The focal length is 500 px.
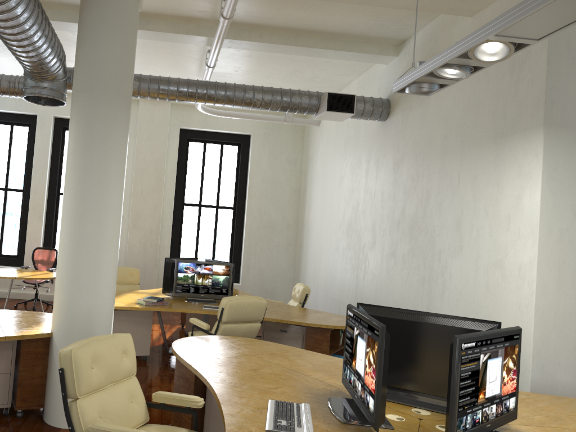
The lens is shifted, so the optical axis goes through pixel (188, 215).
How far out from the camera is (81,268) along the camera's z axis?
4089 mm

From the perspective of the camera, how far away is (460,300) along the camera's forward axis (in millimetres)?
5007

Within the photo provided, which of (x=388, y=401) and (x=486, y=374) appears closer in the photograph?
(x=486, y=374)

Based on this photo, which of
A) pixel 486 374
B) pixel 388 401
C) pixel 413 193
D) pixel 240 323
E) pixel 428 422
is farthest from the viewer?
pixel 413 193

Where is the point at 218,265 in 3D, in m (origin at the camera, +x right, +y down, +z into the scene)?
(0.42, 0.69, 6.87)

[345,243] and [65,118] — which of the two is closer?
[345,243]

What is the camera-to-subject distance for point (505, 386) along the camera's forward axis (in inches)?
102

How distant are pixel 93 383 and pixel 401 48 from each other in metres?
6.14

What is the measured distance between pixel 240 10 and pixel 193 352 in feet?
14.1

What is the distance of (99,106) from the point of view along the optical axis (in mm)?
4139

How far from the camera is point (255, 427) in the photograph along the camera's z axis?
244cm

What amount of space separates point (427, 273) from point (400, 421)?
11.1ft

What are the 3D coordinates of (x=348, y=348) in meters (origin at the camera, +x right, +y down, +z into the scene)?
(0.98, 0.81, 3.05)

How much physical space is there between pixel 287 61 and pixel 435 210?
11.2ft

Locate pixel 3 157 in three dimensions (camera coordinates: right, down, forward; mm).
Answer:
(-6002, -1904, 16161)

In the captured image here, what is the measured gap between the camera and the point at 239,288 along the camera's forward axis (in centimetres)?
1084

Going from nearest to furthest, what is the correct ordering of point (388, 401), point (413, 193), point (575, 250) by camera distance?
point (388, 401), point (575, 250), point (413, 193)

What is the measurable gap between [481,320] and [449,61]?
162 centimetres

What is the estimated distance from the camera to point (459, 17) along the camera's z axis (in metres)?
5.42

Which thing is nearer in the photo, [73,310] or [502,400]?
[502,400]

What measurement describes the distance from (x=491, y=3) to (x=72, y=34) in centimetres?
531

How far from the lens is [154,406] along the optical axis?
3062 mm

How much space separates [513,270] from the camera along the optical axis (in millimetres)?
4300
